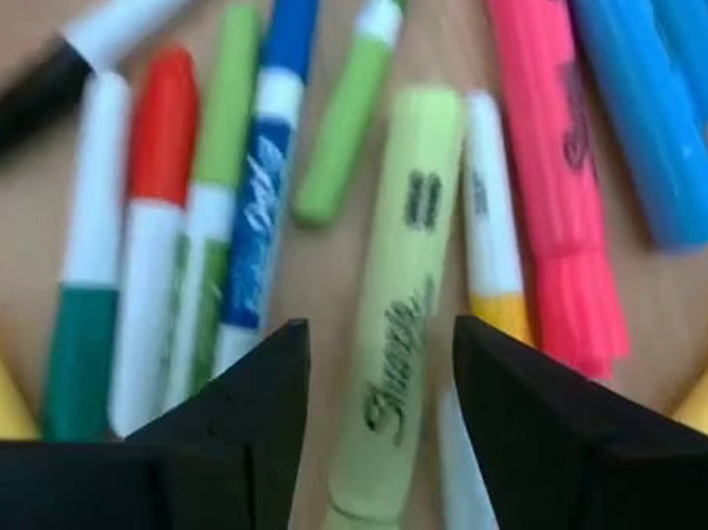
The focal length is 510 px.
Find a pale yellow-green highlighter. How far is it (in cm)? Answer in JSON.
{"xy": [397, 310], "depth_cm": 11.2}
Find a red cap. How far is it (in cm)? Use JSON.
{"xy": [162, 129], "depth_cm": 12.0}
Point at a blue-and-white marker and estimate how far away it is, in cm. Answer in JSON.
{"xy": [271, 169], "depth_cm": 12.0}
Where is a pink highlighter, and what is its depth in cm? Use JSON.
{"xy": [546, 151], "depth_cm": 12.0}
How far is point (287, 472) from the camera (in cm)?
8.1
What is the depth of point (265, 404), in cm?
6.7
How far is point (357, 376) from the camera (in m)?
0.114
